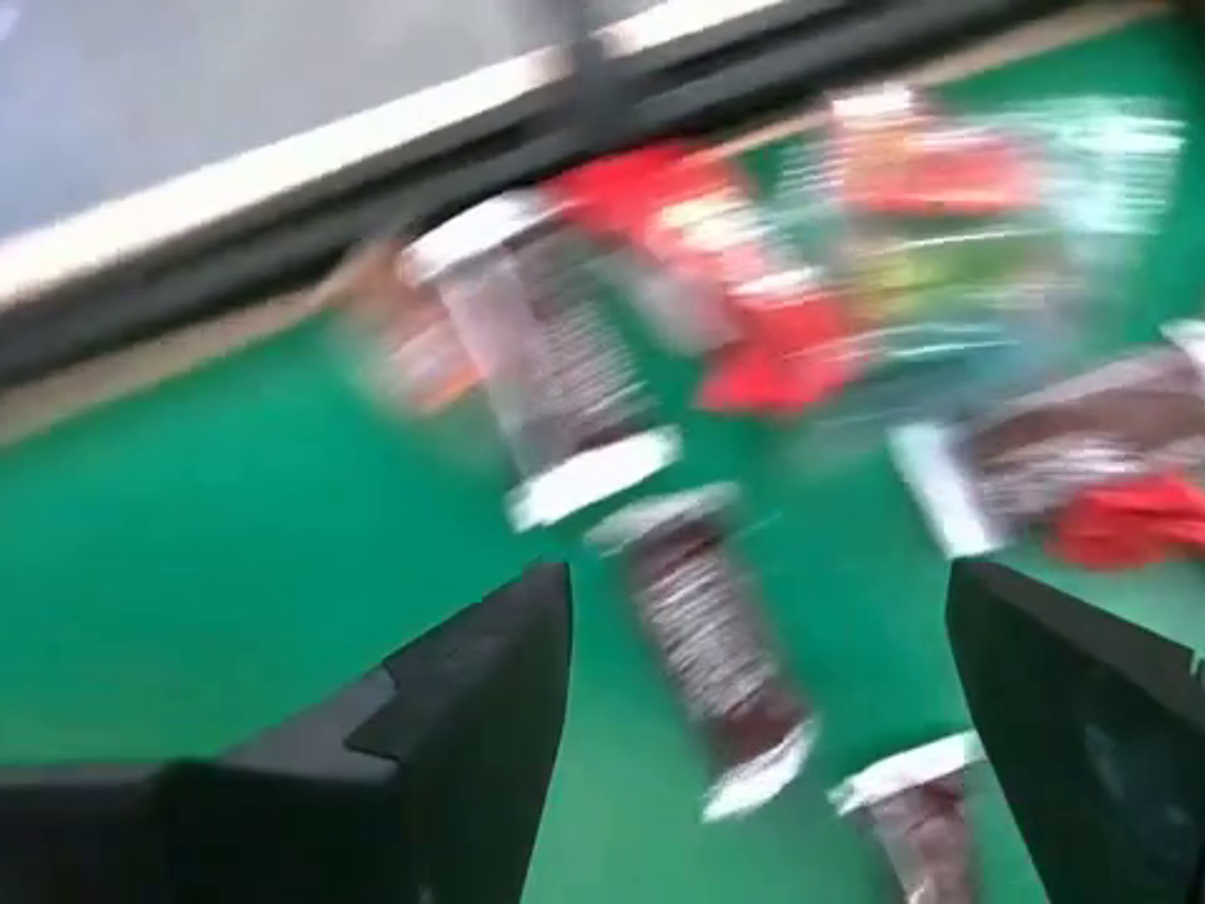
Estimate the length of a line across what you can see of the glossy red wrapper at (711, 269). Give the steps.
Real span ≈ 7.3 cm
Opposite edges: (628, 154), (807, 402)
Span in the image = √((807 − 628)² + (402 − 154)²) = 306 px
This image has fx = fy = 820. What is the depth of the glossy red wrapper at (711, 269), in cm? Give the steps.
Depth = focal length × real span / span in the image = 820 × 7.3 / 306 = 19.6 cm
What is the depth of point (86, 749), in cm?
19.9
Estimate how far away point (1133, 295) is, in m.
0.18
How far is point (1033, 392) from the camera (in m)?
0.18
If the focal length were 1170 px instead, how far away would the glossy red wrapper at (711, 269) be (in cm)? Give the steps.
Depth = focal length × real span / span in the image = 1170 × 7.3 / 306 = 27.9 cm
